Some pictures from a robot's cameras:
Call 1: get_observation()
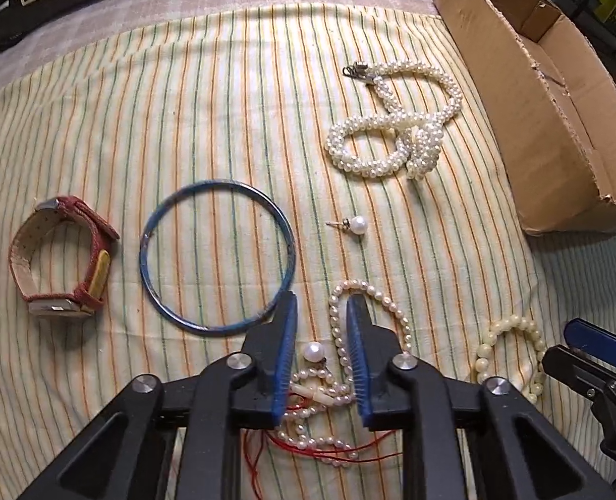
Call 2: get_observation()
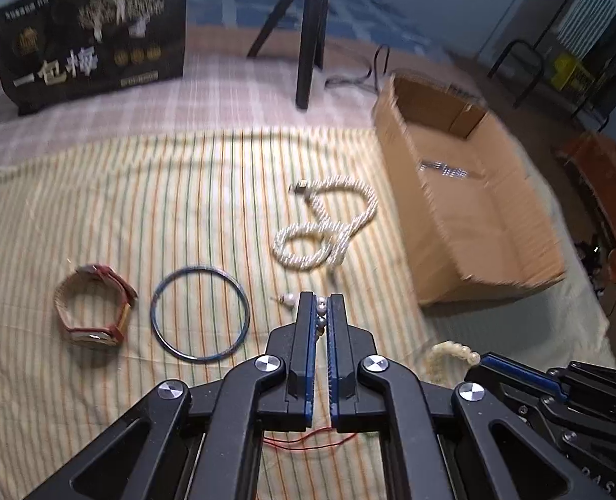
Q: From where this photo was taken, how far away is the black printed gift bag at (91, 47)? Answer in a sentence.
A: The black printed gift bag at (91, 47) sits 21.6 cm from the camera.
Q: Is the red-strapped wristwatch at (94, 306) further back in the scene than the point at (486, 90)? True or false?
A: false
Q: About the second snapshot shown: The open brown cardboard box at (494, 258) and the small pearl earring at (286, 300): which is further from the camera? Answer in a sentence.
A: Of the open brown cardboard box at (494, 258) and the small pearl earring at (286, 300), the more distant from the viewpoint is the open brown cardboard box.
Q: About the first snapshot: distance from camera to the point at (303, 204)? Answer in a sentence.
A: The point at (303, 204) sits 14.1 cm from the camera.
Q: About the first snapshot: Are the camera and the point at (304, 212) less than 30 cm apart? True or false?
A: true
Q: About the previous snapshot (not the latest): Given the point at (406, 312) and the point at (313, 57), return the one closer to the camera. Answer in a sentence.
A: Of the point at (406, 312) and the point at (313, 57), nearest the camera position is the point at (406, 312).
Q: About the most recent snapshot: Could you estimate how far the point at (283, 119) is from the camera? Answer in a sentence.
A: The camera sees the point at (283, 119) at a depth of 31.1 cm.
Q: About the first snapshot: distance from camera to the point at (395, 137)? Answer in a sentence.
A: The camera sees the point at (395, 137) at a depth of 16.1 cm.
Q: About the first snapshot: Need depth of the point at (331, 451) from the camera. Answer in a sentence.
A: The point at (331, 451) appears at a camera distance of 11.4 cm.
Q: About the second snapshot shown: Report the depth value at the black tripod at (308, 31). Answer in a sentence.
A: The photo places the black tripod at (308, 31) at a depth of 28.0 cm.
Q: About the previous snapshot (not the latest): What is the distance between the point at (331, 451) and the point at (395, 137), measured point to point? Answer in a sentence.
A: The segment joining the point at (331, 451) and the point at (395, 137) has a length of 16.2 cm.
